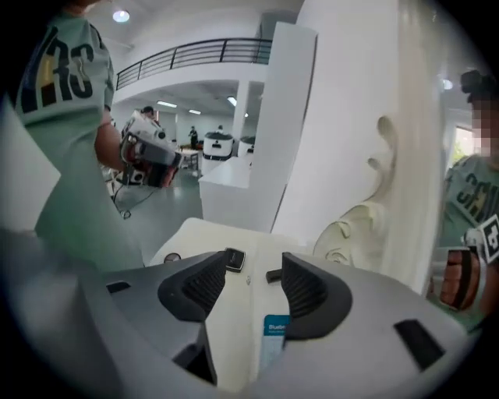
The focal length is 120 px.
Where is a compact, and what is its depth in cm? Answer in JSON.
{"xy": [235, 259], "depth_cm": 31.2}
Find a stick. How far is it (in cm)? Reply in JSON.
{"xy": [274, 276], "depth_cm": 20.8}
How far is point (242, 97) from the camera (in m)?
2.15
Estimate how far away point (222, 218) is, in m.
0.94
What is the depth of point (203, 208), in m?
0.91
